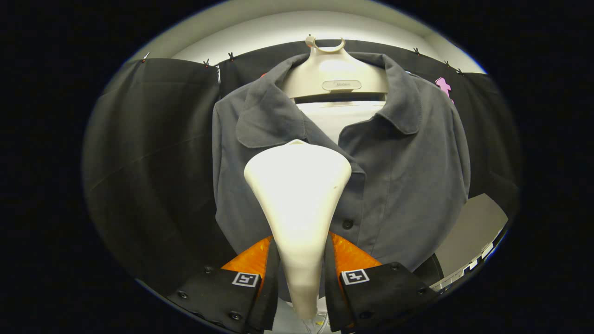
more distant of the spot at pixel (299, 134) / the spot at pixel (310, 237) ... The spot at pixel (299, 134)
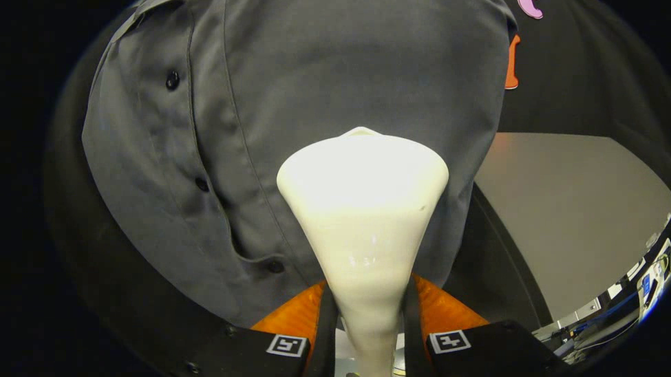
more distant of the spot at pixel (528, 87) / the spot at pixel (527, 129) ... The spot at pixel (527, 129)
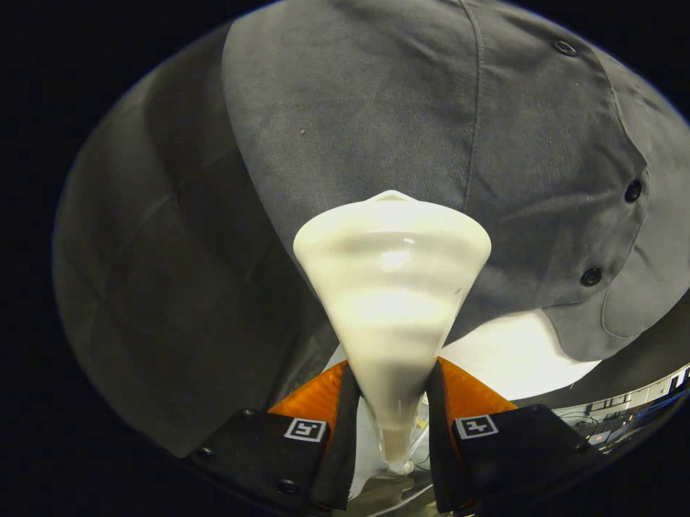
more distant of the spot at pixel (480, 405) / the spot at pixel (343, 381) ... The spot at pixel (343, 381)
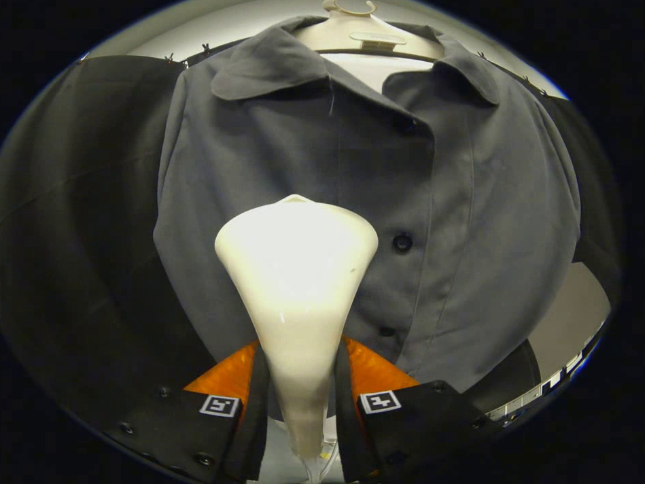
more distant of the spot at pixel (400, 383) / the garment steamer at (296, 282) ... The garment steamer at (296, 282)
